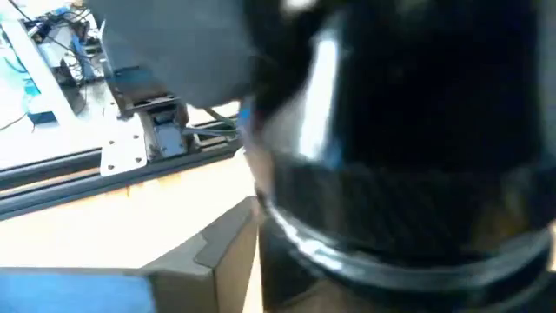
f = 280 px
Q: Need the closer of point x=56, y=102 and point x=111, y=164 to the camera.
A: point x=111, y=164
Q: What's the straight distance from point x=56, y=102 over to point x=111, y=164? Report lengths in inches.
A: 68.9
Q: If I'm looking through this camera, how far away is point x=122, y=256? Report lengths in inches.
A: 10.2
